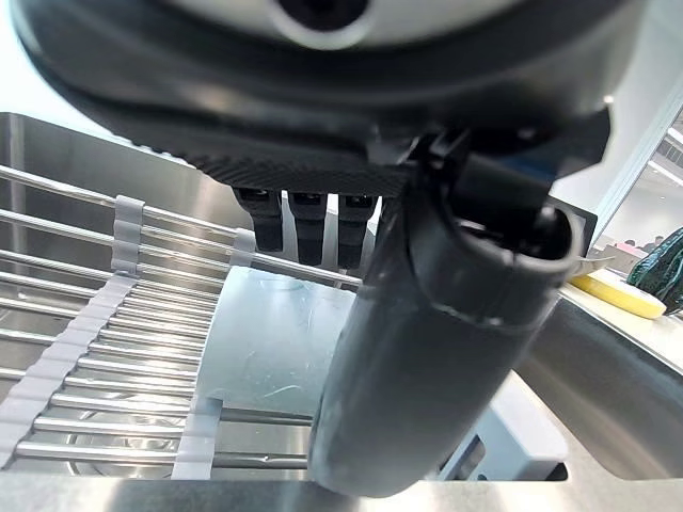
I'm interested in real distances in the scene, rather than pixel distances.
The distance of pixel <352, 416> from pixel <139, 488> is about 7.8cm.
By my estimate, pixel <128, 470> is 15.4cm from the camera.
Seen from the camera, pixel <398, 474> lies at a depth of 8.0cm.
